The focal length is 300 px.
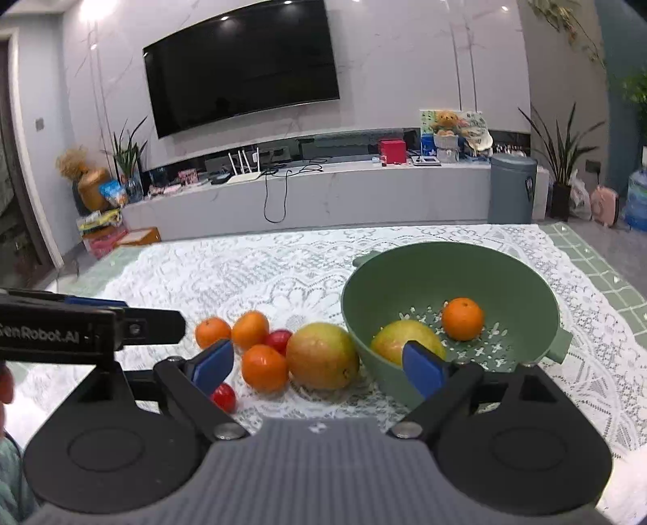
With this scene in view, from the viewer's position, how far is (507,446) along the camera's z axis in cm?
4.5

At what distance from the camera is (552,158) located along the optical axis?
52.41 inches

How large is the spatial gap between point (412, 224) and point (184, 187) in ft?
4.93

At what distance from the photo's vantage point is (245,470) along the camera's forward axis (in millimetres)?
43

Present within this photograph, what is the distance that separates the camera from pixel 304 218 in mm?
1690

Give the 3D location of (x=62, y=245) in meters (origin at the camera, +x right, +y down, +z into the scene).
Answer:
(-2.327, -0.238, 1.991)

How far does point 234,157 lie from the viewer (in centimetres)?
176.3

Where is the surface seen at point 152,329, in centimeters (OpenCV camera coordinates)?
(-8.7, 3.0, 13.9)

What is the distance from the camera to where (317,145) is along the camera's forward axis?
69.33 inches

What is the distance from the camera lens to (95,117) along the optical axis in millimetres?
1715

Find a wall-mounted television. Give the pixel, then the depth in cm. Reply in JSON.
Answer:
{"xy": [243, 64], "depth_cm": 140.4}

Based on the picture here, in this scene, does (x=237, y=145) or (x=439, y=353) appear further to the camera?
(x=237, y=145)

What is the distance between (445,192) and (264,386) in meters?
1.52

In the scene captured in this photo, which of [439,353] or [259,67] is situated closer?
[439,353]

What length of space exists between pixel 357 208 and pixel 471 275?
1.35 meters

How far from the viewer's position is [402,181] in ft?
4.92

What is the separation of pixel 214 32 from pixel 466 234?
1801 millimetres

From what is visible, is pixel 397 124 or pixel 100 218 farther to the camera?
pixel 100 218
